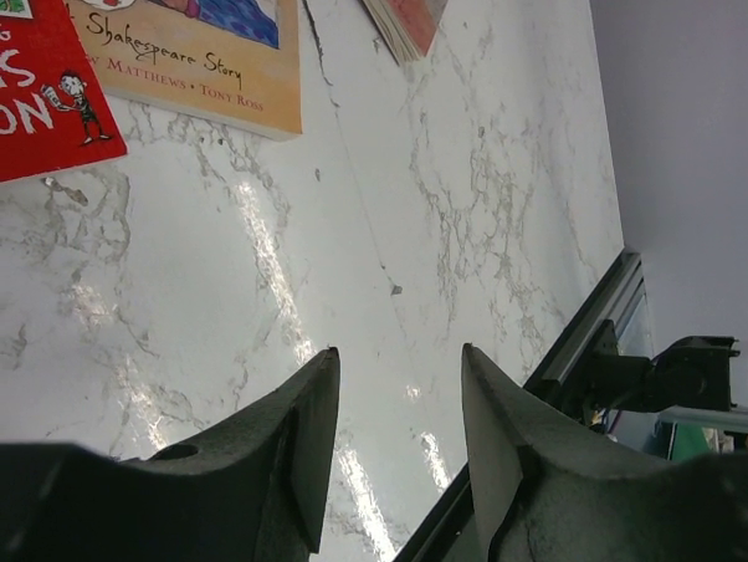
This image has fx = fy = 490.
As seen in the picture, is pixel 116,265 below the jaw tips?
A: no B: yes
A

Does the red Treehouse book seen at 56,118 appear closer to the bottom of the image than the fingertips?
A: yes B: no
B

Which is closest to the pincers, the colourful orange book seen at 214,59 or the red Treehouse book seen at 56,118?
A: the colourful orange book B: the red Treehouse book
B

